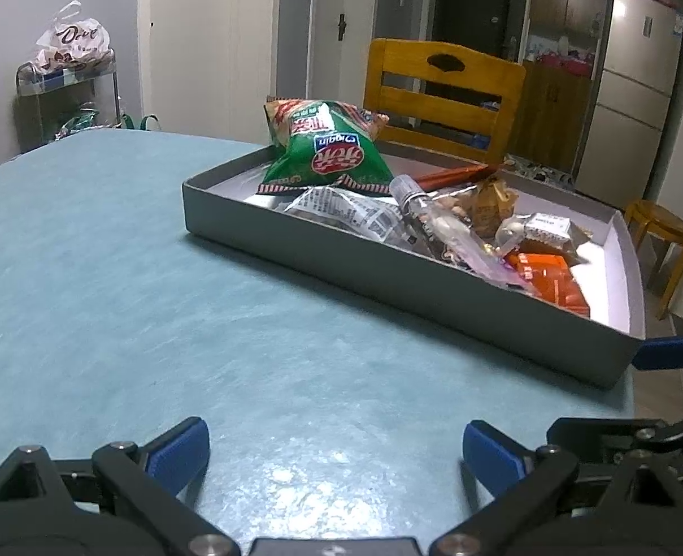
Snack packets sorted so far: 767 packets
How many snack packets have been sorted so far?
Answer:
767 packets
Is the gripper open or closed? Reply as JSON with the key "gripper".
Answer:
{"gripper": "open"}
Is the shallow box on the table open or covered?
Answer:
The box is open at the top, with its contents showing.
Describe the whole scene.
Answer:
A shallow grey box of packaged snacks sits on a blue-topped table in a home. A yellow wooden chair stands behind the box, with doors and cabinets further back. The gripper's two blue-padded fingers show at the bottom of the view.
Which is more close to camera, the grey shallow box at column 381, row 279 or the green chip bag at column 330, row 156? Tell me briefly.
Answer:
It looks like the grey shallow box is nearer.
